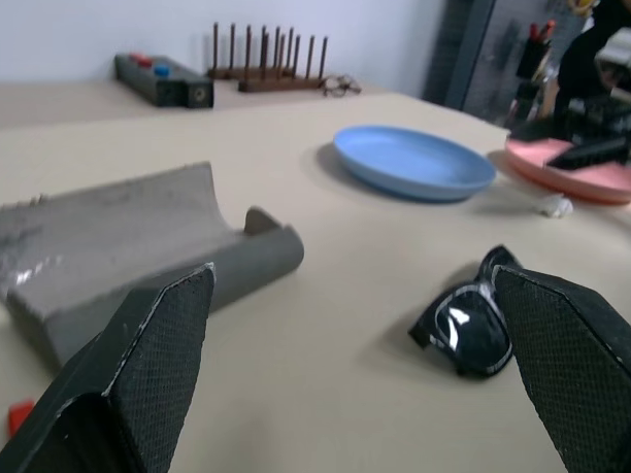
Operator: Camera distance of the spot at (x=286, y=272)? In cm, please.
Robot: 26.8 cm.
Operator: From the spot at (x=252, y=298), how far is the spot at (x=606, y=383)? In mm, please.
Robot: 217 mm.
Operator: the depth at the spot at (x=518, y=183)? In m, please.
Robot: 0.519 m.
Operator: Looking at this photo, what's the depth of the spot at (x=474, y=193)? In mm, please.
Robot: 429 mm.
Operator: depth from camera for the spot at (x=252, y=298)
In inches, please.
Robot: 10.3 in.
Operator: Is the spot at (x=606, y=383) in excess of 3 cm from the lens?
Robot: Yes.
